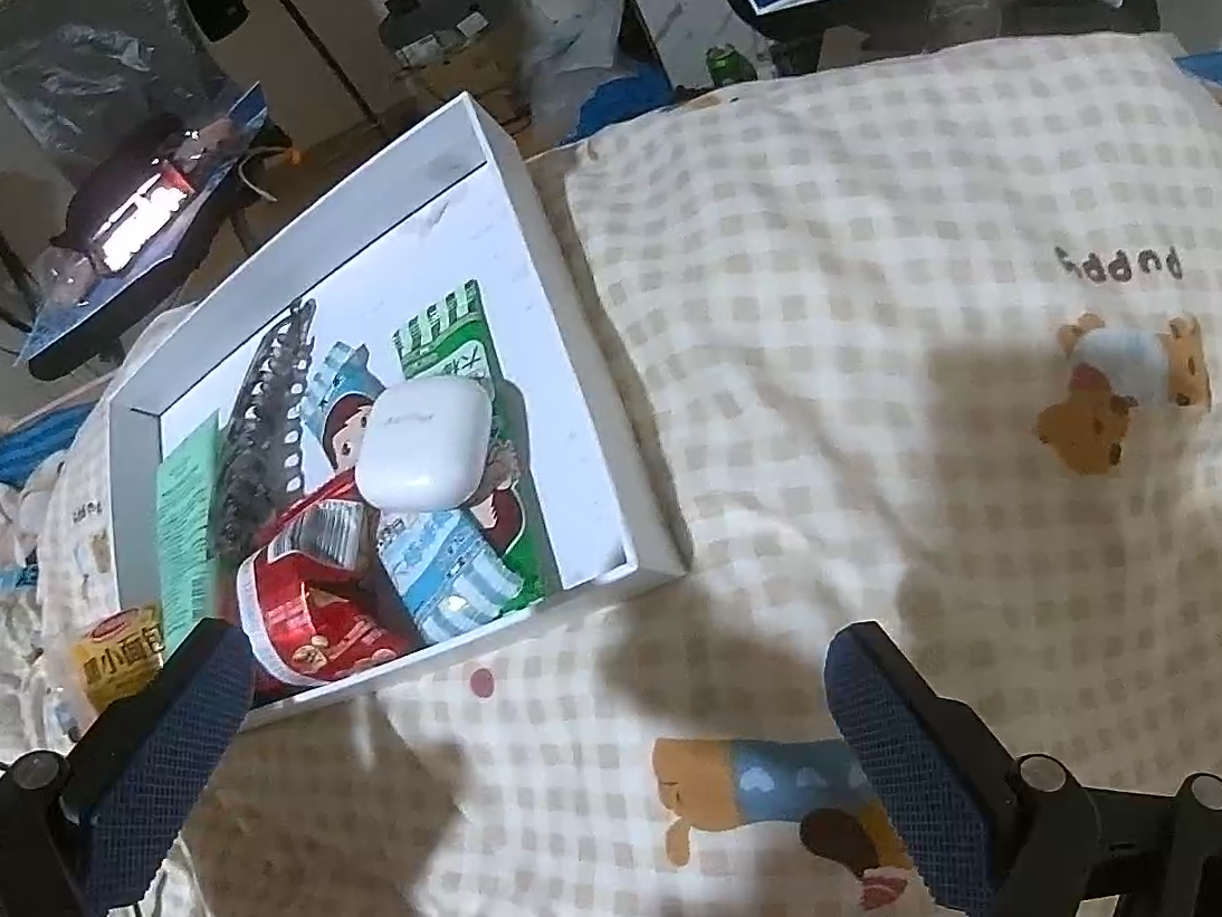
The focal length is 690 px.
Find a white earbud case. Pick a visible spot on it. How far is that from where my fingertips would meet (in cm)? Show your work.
Where the fingertips would meet: pixel (542, 617), depth ≈ 12.9 cm
White earbud case: pixel (425, 445), depth ≈ 21.3 cm
Ahead = object depth − fingertip depth = 21.3 − 12.9 = 8.4 cm
Right of the fingertips ≈ -3.6 cm
Down from the fingertips ≈ -3.1 cm
Straight-line distance = √(ahead² + right² + down²) = √(8.4² + (-3.6)² + (-3.1)²) = 9.7 cm
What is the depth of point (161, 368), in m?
0.332
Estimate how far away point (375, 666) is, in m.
0.214
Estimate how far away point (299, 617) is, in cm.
20.9
